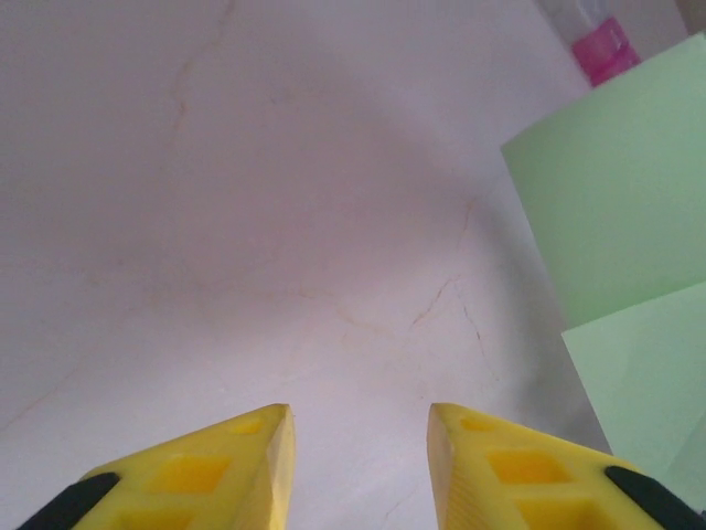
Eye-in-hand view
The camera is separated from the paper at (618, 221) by 8.0 inches.
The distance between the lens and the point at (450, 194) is 10.0 inches.
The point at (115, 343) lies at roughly 6.3 inches from the camera.
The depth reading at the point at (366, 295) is 8.5 inches.
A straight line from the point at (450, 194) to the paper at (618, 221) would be 3.5 inches long.
